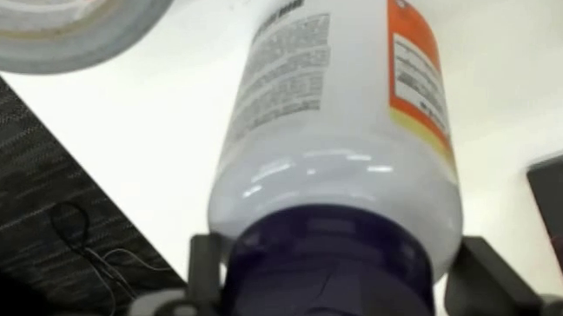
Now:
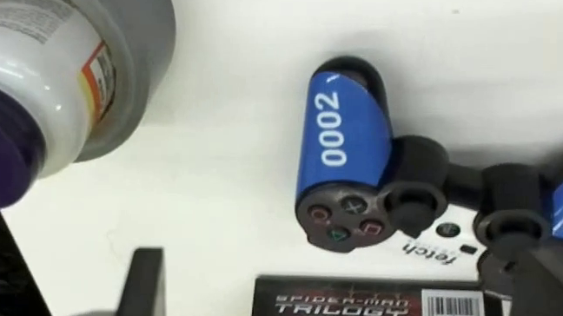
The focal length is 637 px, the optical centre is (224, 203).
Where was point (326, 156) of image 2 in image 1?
out of view
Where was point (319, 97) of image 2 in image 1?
out of view
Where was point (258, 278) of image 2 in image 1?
[530, 170]
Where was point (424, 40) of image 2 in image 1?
out of view
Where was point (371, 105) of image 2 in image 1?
out of view
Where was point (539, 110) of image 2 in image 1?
out of view
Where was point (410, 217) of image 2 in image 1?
out of view
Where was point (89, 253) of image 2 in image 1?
hidden
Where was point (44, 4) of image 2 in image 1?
out of view
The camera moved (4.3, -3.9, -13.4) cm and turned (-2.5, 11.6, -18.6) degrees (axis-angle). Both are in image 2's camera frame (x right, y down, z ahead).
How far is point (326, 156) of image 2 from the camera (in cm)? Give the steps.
In image 1: out of view, so can't triangulate
Depth ~ 27.5 cm
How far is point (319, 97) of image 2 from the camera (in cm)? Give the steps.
In image 1: out of view, so can't triangulate
Depth ~ 27.3 cm
